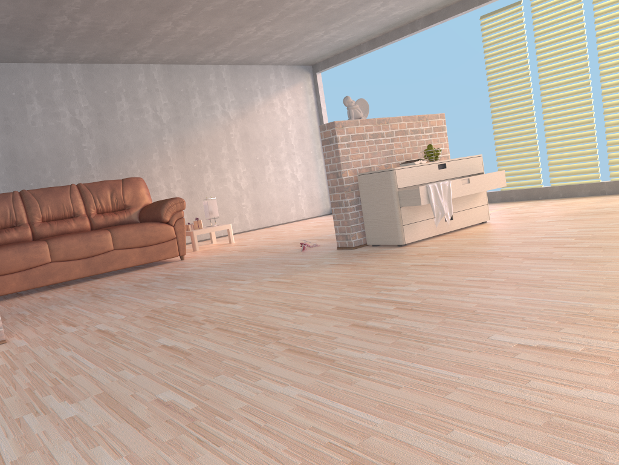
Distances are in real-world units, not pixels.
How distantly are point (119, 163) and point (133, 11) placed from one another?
2.27 metres

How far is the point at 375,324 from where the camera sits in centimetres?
217

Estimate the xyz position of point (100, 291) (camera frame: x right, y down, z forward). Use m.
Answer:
(-1.67, 0.47, 4.27)

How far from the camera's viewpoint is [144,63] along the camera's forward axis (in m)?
7.12

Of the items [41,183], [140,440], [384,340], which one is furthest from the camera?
[41,183]

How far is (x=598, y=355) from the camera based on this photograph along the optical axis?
1.53 meters

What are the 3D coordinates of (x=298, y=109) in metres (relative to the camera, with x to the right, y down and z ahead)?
(-0.17, -1.98, 8.66)

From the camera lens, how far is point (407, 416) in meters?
1.34

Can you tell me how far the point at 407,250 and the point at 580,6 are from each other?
3.52 metres

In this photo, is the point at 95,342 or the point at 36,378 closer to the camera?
the point at 36,378

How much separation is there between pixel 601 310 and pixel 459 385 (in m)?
0.78

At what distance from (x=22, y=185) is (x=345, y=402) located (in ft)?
19.5

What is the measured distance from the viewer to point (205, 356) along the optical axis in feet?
6.87

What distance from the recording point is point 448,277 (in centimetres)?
285

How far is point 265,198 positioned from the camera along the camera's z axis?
8.24 m

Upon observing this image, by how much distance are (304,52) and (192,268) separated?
14.4ft

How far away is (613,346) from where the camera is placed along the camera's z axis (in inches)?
62.1

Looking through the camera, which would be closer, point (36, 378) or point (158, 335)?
point (36, 378)

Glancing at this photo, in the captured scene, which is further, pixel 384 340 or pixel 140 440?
pixel 384 340

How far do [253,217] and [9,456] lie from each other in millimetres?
6699

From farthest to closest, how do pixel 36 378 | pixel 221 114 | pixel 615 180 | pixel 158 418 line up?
pixel 221 114 → pixel 615 180 → pixel 36 378 → pixel 158 418

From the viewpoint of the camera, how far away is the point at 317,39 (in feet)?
23.7

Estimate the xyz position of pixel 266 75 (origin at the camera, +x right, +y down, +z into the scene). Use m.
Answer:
(-0.67, -2.43, 8.29)
